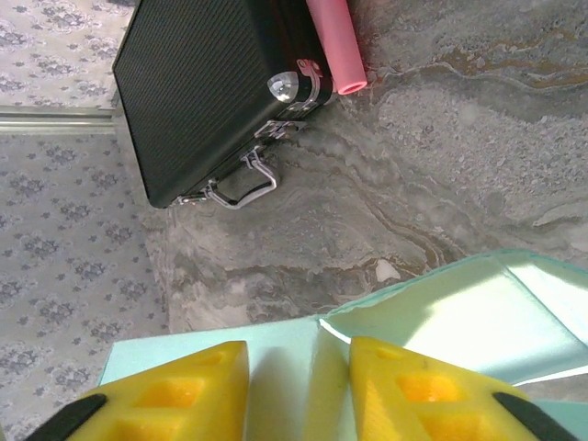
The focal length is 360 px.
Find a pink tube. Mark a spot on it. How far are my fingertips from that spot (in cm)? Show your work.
Where the fingertips would meet: at (299, 356), depth ≈ 9.3 cm
Pink tube: at (332, 17), depth ≈ 24.7 cm
Forward = object depth − fingertip depth = 24.7 − 9.3 = 15.4 cm
Right of the fingertips ≈ 2.4 cm
Down from the fingertips ≈ -17.6 cm
Total distance = √(forward² + right² + down²) = √(15.4² + 2.4² + (-17.6)²) = 23.5 cm
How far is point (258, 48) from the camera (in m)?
0.247
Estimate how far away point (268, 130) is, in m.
0.290
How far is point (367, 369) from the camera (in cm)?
7.2
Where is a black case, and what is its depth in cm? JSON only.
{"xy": [221, 78], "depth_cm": 28.8}
